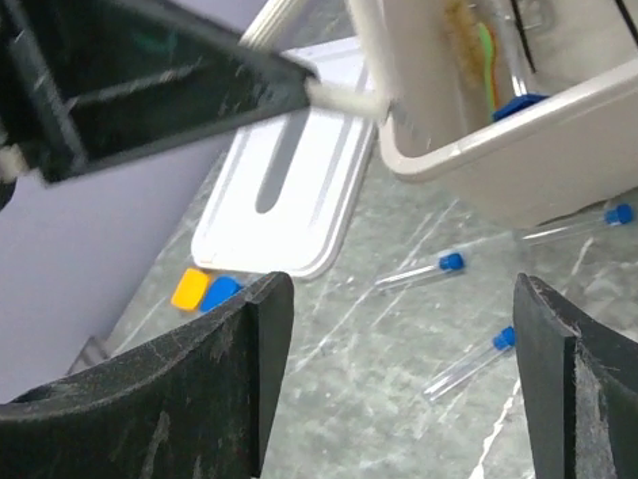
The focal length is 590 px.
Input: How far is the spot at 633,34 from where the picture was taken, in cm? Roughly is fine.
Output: 39
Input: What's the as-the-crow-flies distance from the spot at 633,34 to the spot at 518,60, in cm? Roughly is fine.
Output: 9
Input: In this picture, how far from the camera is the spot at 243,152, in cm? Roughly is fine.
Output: 71
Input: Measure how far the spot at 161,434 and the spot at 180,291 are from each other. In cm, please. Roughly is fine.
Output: 60
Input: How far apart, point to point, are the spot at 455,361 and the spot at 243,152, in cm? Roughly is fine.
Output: 39
